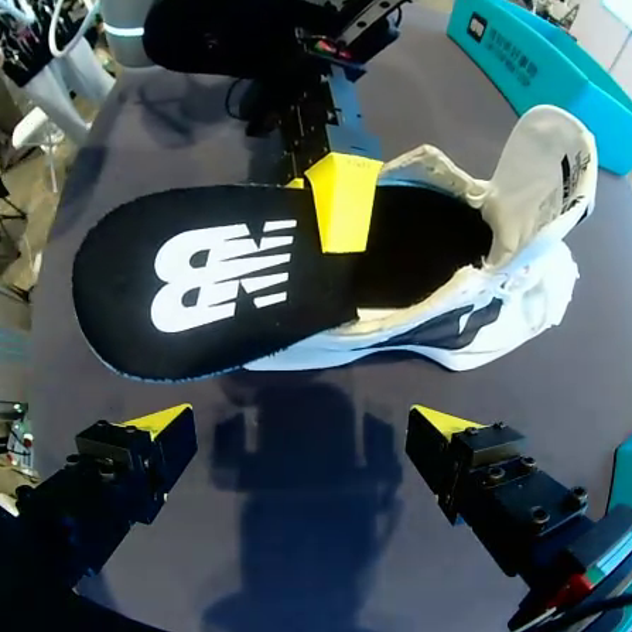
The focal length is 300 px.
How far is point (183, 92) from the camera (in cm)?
30.8
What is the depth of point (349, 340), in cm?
13.1
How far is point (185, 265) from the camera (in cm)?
8.3
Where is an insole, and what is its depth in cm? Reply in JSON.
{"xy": [200, 280], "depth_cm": 8.5}
